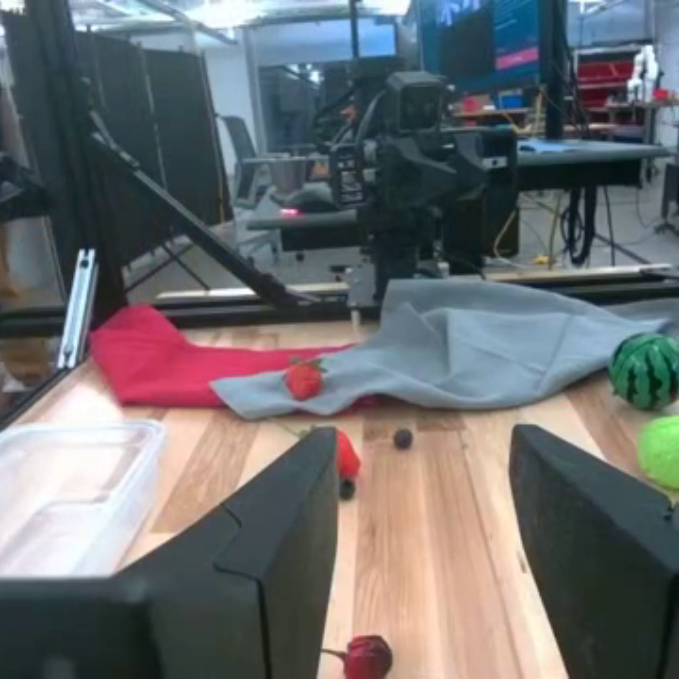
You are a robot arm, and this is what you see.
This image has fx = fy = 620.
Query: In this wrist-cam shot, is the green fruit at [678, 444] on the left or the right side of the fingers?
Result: right
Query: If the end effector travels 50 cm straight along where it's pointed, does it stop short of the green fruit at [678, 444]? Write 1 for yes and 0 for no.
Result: 0
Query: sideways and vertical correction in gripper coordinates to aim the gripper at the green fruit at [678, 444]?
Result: 18.4 cm to the right, 13.9 cm down
